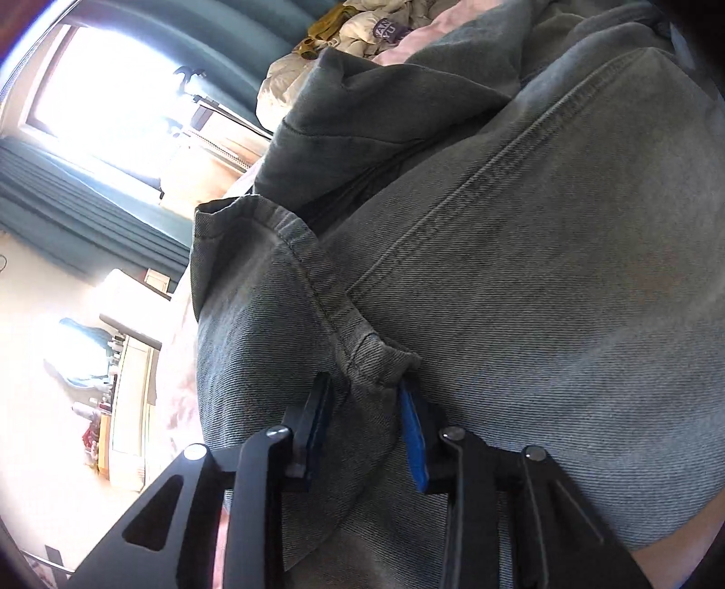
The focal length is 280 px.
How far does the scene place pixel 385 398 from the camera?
0.110 metres

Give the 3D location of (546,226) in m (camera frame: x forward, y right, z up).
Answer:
(0.104, 0.085, 0.038)

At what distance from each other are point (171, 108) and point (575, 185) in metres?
1.213

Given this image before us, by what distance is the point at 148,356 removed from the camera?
973 millimetres

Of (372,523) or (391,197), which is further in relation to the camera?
(391,197)

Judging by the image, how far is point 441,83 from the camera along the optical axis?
0.111 meters

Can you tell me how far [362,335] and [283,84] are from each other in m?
1.014

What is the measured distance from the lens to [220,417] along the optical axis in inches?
3.95

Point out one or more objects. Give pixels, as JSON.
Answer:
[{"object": "bright window", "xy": [104, 99]}]

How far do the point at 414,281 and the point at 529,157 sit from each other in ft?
0.290

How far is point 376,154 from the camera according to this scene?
146mm

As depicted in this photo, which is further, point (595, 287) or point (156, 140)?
point (156, 140)

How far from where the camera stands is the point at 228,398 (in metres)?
0.101

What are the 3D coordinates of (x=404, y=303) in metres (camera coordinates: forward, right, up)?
(0.127, 0.020, 0.003)

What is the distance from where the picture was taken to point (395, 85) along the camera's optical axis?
0.113 m

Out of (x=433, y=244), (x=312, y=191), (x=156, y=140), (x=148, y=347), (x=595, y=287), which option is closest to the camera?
(x=595, y=287)

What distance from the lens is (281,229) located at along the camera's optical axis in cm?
12.7

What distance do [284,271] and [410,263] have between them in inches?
2.27
